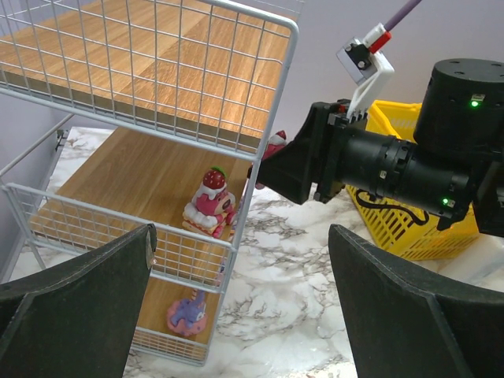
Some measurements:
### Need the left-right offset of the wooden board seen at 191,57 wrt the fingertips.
0.043 metres left

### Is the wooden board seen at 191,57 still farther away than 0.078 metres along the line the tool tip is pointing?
yep

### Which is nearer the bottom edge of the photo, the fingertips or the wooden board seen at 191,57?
the fingertips

